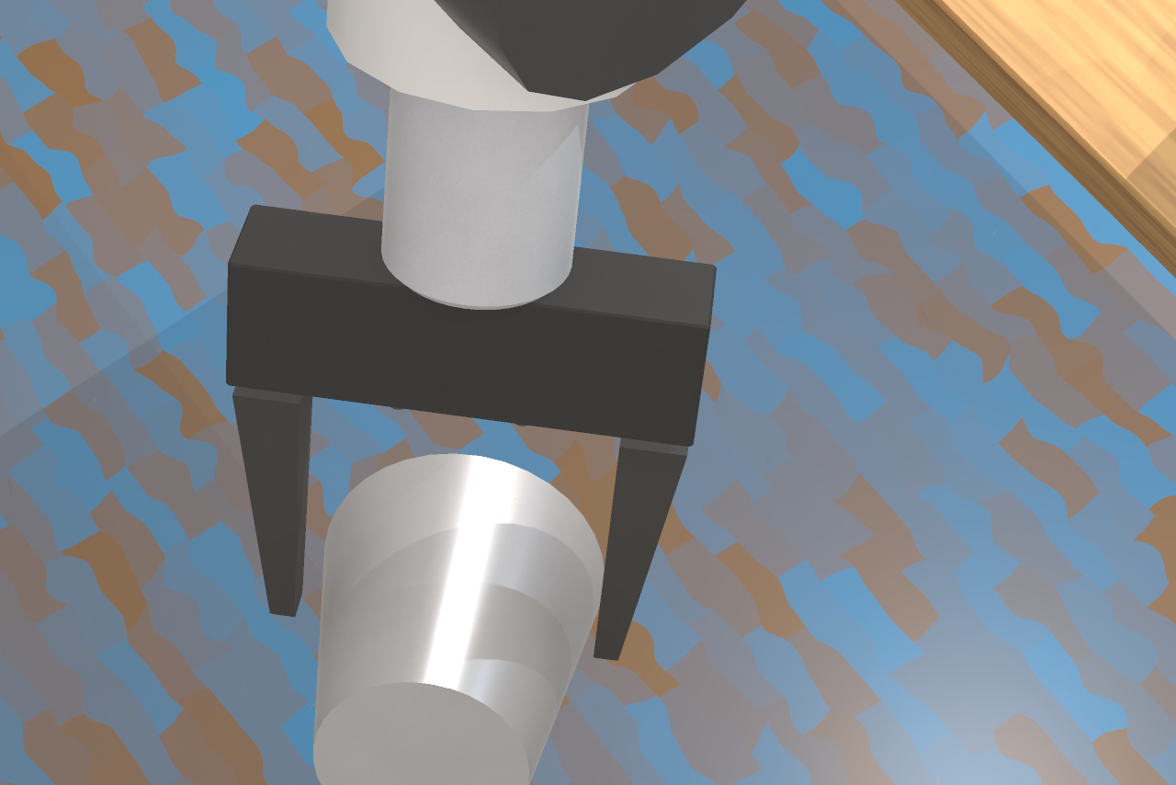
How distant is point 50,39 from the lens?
219.5cm

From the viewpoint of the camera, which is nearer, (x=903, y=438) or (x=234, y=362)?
(x=234, y=362)

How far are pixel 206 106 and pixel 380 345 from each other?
59.53 inches

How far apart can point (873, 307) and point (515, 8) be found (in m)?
1.46

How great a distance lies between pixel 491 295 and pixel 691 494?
128.9 cm

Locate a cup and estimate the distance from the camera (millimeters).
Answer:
(449, 623), 719 millimeters

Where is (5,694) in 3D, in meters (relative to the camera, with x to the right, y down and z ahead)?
(-0.437, 0.226, 1.909)

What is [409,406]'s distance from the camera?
0.69m

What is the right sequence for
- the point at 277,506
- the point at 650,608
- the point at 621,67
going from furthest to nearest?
the point at 650,608 → the point at 277,506 → the point at 621,67

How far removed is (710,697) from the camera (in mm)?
1856

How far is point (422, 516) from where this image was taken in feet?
2.46

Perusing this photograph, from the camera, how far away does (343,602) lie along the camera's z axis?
0.74 meters

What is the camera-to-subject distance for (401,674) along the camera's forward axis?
0.71 meters

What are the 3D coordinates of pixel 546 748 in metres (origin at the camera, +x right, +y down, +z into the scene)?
(-0.030, 0.259, 1.849)

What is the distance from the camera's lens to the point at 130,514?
6.467 ft

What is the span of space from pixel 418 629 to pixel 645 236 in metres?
1.35

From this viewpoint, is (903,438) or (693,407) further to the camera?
(903,438)

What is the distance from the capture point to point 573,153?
64.5 centimetres
